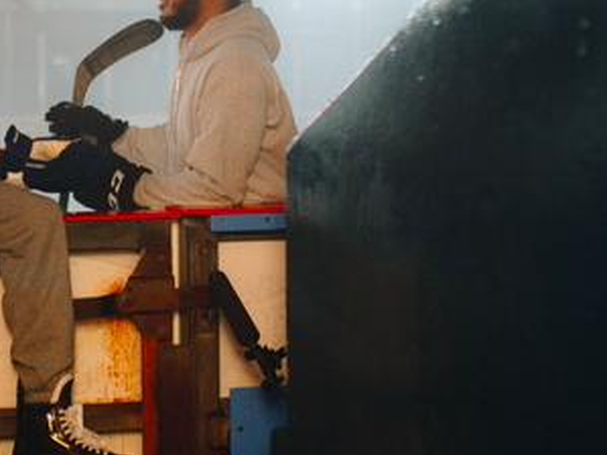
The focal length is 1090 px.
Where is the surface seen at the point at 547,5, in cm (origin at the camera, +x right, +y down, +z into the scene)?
(24, -22, 109)

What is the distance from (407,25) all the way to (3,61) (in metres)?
13.1

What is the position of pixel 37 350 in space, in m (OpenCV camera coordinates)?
(-0.61, 0.28, 2.49)

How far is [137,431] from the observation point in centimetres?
271

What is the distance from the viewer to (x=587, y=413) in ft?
3.46

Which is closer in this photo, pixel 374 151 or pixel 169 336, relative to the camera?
pixel 374 151

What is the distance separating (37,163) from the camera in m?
3.06

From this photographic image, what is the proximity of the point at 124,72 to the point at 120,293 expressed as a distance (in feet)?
39.5

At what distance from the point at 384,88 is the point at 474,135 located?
0.27m

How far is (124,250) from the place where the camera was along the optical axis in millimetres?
2653

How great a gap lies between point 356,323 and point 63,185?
1629mm

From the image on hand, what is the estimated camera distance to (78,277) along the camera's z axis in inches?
104

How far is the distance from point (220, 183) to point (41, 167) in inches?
20.3

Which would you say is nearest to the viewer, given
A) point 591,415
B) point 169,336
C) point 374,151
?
point 591,415

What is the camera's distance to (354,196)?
158 cm

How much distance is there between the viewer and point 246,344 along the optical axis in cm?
265

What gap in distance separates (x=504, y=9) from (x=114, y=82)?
532 inches

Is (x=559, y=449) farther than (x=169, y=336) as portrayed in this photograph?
No

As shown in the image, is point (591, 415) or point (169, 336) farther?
point (169, 336)

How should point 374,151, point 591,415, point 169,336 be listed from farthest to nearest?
point 169,336
point 374,151
point 591,415

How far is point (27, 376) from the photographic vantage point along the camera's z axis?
250 cm

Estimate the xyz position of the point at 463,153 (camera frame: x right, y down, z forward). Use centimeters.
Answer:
(18, -9, 125)

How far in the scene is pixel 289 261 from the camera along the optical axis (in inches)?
74.9
